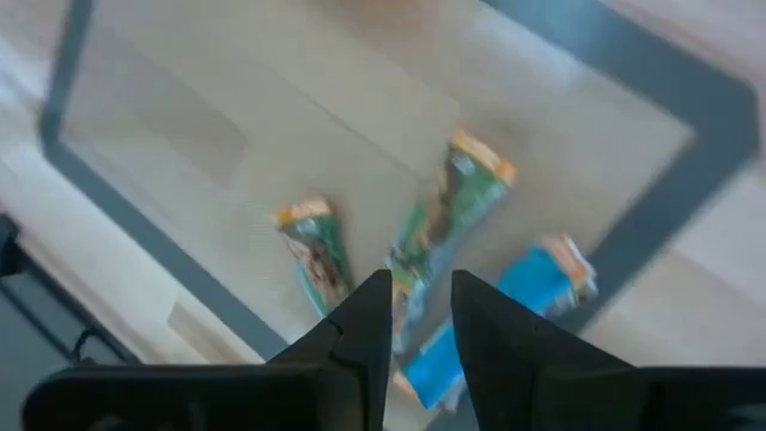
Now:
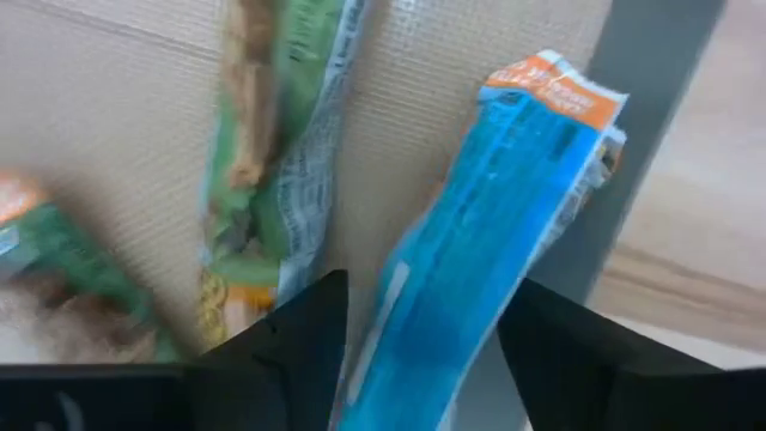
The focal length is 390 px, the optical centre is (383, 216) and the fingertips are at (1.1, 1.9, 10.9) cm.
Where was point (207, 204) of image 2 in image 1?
[399, 244]
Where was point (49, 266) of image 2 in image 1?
[321, 241]
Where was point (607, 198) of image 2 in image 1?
[577, 315]
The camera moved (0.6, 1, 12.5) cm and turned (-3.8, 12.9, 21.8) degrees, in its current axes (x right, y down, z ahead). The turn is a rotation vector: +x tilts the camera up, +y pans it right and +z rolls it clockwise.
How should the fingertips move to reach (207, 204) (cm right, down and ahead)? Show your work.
In image 1: (399, 244)
Lens distortion: small
With the camera's turn undone = (399, 244) rotated by (3.8, -12.9, -21.8) degrees = (317, 227)
Disparity in x = 317 − 207 = 110 px
Pixels from centre = 317 − 383 = -66 px
Depth = (focal length × move right − pixels from centre × move ahead) ÷ disparity = (390 × 0.6 − (-66) × 12.5) ÷ 110 = (234 − (-825)) ÷ 110 = 1059 ÷ 110 = 9.6 cm
Right of the camera = (x − centre x) × depth ÷ focal length = (207 − 383) × 9.6 ÷ 390 = -4.3 cm
Down from the camera = (y − centre y) × depth ÷ focal length = (204 − 216) × 9.6 ÷ 390 = -0.3 cm
Offset = (right, down, depth) − fingertips = (-4.3, -0.3, 9.6) − (1.1, 1.9, 10.9) = (-5.4, -2.2, -1.3) cm
If I closed now, would that point be between the fingertips? no
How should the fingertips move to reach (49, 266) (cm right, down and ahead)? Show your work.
In image 1: (321, 241)
Lens distortion: small
With the camera's turn undone = (321, 241) rotated by (3.8, -12.9, -21.8) degrees = (239, 256)
Disparity in x = 239 − 49 = 190 px
Pixels from centre = 239 − 383 = -144 px
Depth = (focal length × move right − pixels from centre × move ahead) ÷ disparity = (390 × 0.6 − (-144) × 12.5) ÷ 190 = (234 − (-1800)) ÷ 190 = 2034 ÷ 190 = 10.7 cm
Right of the camera = (x − centre x) × depth ÷ focal length = (49 − 383) × 10.7 ÷ 390 = -9.2 cm
Down from the camera = (y − centre y) × depth ÷ focal length = (266 − 216) × 10.7 ÷ 390 = 1.4 cm
Offset = (right, down, depth) − fingertips = (-9.2, 1.4, 10.7) − (1.1, 1.9, 10.9) = (-10.3, -0.5, -0.2) cm
If I closed now, would that point be between the fingertips? no
